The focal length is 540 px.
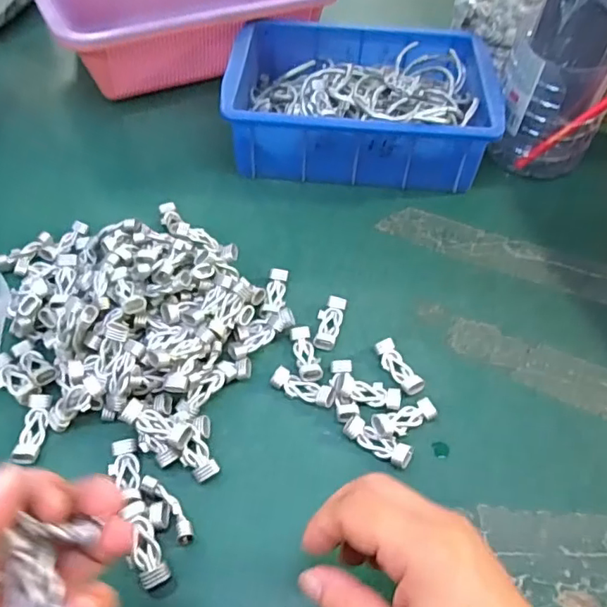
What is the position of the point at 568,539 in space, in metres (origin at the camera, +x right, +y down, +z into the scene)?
(0.157, 0.139, 0.321)

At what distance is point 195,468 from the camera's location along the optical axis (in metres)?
0.331

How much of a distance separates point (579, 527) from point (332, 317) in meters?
0.207

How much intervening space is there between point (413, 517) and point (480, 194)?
35.9 centimetres

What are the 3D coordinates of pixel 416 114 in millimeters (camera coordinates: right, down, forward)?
(94, -158, 454)

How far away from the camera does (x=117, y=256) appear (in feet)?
1.269

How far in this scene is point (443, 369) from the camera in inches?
15.31

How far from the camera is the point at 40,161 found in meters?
0.516

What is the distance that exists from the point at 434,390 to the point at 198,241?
213mm

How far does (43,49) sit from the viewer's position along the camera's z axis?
64.4 cm

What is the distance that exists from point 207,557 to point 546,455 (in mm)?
221

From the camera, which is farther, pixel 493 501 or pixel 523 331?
pixel 523 331

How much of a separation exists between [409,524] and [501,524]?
0.429ft

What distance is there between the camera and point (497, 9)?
1.796 feet

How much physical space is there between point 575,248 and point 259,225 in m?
0.274

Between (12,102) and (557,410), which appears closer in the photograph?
(557,410)

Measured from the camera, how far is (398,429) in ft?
1.166

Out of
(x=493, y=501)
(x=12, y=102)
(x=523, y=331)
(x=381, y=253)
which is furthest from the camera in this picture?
(x=12, y=102)

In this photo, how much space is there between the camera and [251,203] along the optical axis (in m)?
0.494

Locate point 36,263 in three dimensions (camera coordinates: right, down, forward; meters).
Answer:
(-0.212, -0.032, 0.432)

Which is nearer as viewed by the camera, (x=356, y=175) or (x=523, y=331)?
(x=523, y=331)

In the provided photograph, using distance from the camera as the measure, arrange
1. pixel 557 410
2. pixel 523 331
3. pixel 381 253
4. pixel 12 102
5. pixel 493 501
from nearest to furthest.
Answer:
pixel 493 501, pixel 557 410, pixel 523 331, pixel 381 253, pixel 12 102

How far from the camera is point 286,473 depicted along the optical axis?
33.9 centimetres
